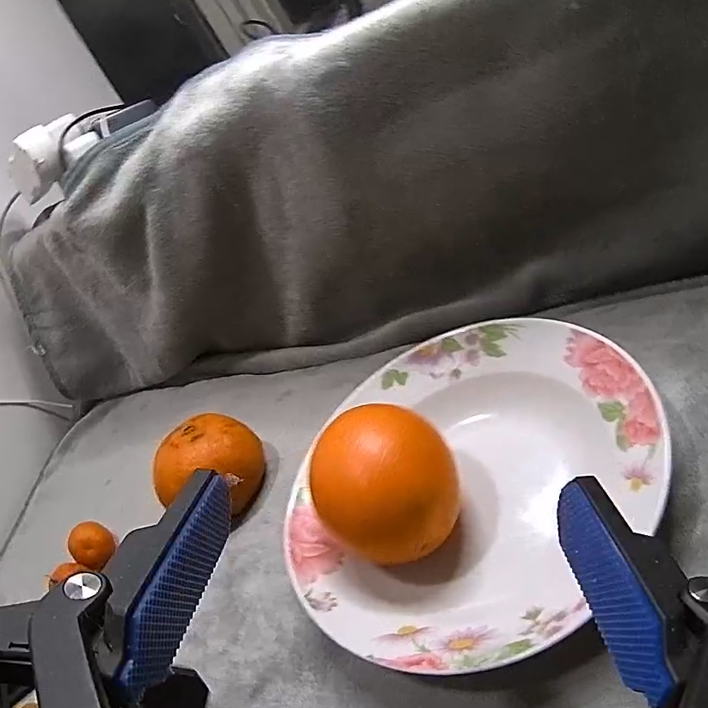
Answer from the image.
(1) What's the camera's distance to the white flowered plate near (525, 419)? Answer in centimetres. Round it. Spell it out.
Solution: Twenty-five centimetres
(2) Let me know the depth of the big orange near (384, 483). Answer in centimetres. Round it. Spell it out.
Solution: Twenty centimetres
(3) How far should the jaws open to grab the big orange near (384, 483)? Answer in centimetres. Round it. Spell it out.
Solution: Six centimetres
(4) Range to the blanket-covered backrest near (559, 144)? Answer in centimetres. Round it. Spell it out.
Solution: Twenty-five centimetres
